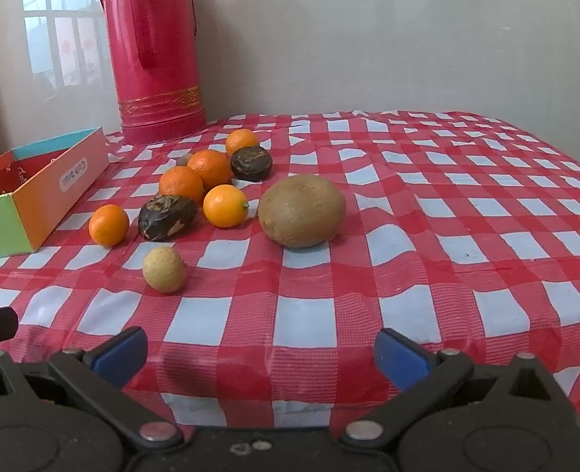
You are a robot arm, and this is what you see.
The spot at 50,133 and the spot at 62,211 differ in depth, and the closer of them is the spot at 62,211.
In this image, the depth of the spot at 268,45 is roughly 57.5 cm.
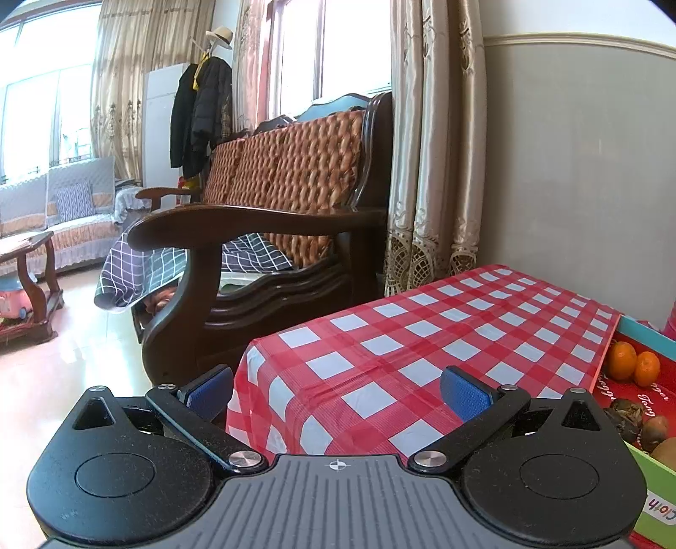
The spot at 213,111 and the spot at 399,42 differ in depth, and the closer of them is the spot at 399,42.
In this image, the depth of the spot at 319,34 is roughly 110.2 cm.
